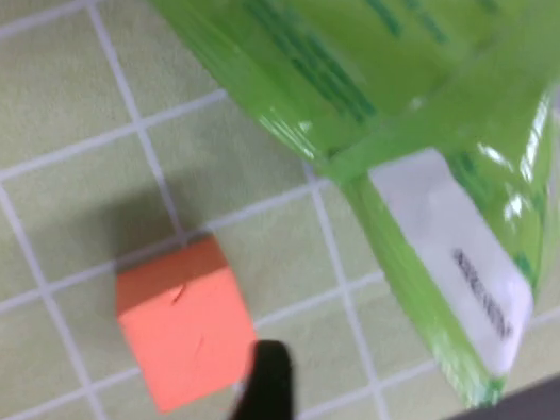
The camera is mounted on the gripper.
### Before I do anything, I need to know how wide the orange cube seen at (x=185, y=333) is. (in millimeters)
35 mm

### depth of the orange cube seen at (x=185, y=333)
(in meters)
0.185 m

